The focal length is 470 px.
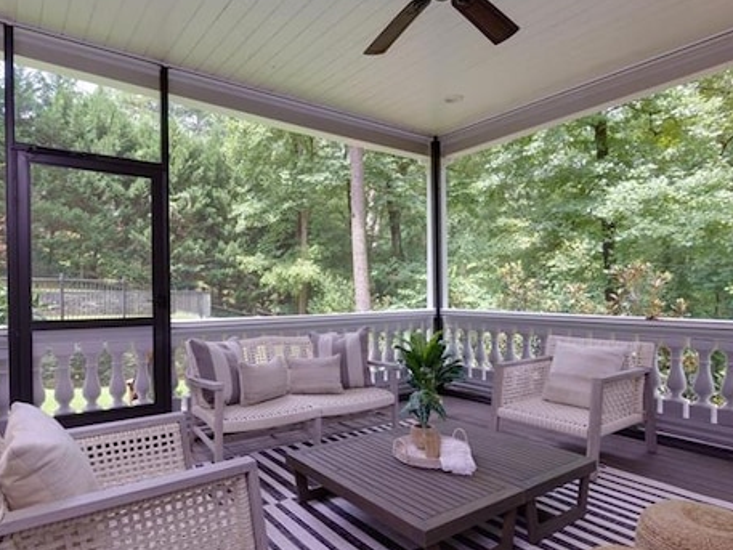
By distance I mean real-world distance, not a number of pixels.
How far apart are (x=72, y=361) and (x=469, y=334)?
12.4 ft

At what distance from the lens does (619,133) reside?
789cm

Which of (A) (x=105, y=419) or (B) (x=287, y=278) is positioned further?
(B) (x=287, y=278)

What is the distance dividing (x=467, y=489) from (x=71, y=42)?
376 centimetres

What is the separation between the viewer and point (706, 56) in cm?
372

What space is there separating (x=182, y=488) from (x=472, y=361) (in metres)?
4.15

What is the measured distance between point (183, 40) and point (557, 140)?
6.56 meters

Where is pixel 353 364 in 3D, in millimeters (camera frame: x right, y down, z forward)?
(-116, 726, 3769)

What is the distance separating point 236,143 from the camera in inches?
398

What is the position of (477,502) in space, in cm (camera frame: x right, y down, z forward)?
(44, 93, 193)

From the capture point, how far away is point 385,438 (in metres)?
2.72

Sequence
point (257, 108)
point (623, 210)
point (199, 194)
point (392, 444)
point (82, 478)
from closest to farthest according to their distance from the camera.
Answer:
point (82, 478)
point (392, 444)
point (257, 108)
point (623, 210)
point (199, 194)

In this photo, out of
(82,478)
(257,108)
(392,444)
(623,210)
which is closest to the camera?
(82,478)

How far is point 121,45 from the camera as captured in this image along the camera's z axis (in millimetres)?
3333

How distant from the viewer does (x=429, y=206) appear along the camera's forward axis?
571cm

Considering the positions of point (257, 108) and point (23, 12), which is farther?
point (257, 108)

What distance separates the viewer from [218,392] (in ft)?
9.48

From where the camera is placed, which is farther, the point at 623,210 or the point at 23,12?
the point at 623,210

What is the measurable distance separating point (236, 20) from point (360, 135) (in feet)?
6.92

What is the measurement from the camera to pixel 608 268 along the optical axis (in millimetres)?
7935

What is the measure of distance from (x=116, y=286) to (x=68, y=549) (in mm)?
2543

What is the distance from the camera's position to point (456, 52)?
3.62 m

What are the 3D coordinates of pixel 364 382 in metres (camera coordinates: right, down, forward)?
(-0.03, 0.87, 3.80)
